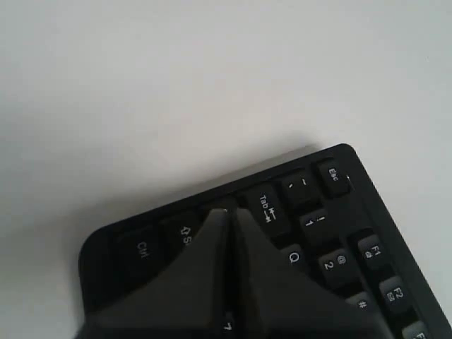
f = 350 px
**Question:** would 5 centimetres of forward travel leave the gripper short of the keyboard located at (x=311, y=226)
Format: JSON
**Answer:** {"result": false}

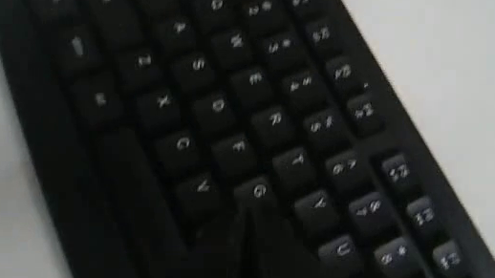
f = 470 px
**Question:** would 20 centimetres of forward travel leave the gripper short of the keyboard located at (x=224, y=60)
Format: JSON
**Answer:** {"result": false}

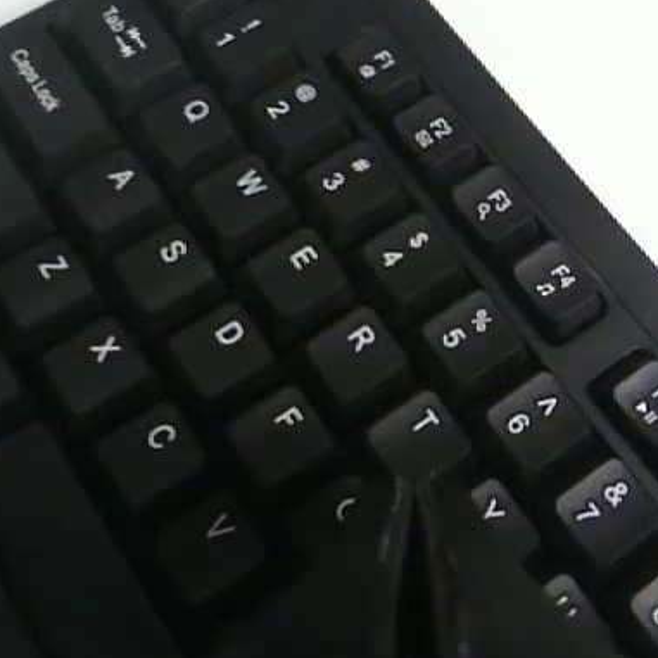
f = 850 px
**Question:** would 8.6 centimetres of forward travel leave the gripper short of the keyboard located at (x=111, y=275)
Format: JSON
**Answer:** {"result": false}

